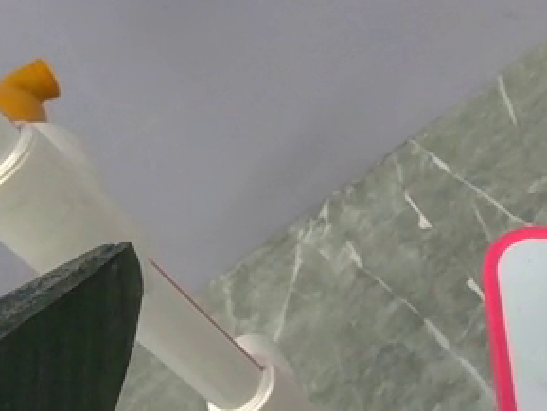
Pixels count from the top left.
The z-distance from the camera to the surface at (460, 404) is 49.9 cm.
The estimated depth of the surface at (330, 358) from the camera is 58.0 cm.
The camera is separated from the surface at (466, 273) by 55.9 cm.
